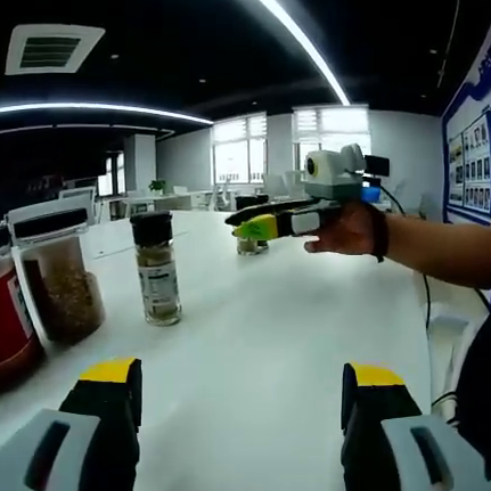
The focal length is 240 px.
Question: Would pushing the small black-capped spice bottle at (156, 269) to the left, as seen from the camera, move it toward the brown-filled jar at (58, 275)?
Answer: yes

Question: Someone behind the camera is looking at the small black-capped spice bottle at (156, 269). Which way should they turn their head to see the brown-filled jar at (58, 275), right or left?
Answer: left

